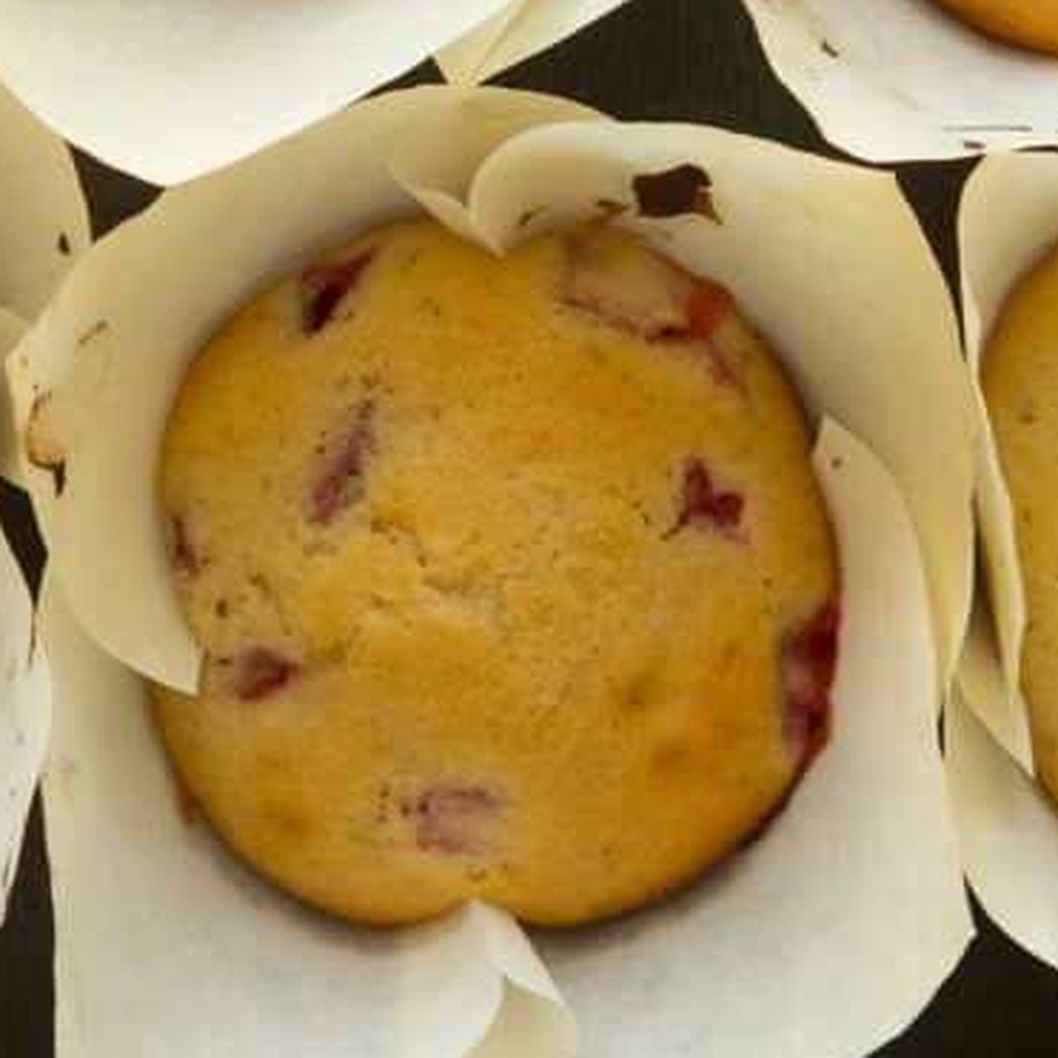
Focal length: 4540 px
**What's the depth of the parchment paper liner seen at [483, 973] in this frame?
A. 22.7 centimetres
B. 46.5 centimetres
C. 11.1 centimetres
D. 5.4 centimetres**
B

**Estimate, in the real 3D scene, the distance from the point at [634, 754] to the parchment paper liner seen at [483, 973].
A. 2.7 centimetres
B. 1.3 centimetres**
A

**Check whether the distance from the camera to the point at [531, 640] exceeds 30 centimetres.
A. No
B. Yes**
B

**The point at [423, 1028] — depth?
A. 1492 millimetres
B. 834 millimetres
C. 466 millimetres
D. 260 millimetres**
C

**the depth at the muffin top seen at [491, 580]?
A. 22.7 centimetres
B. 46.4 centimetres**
B

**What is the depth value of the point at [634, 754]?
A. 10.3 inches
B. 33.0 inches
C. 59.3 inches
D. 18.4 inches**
D

